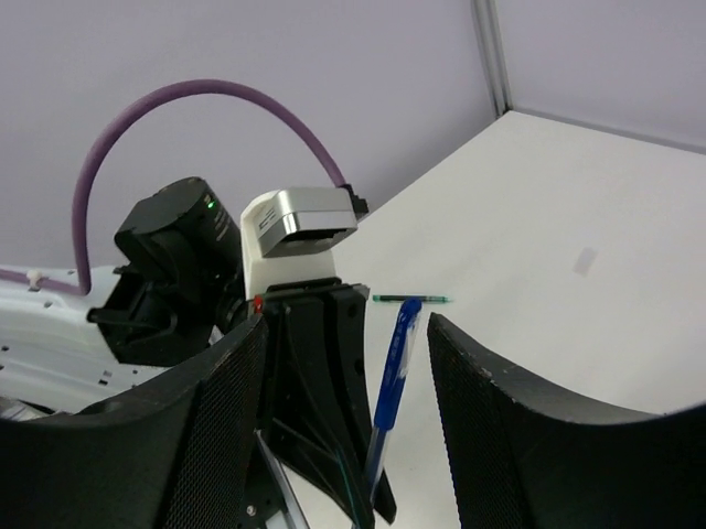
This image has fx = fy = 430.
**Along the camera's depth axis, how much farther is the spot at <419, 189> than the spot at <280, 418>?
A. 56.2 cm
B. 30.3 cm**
A.

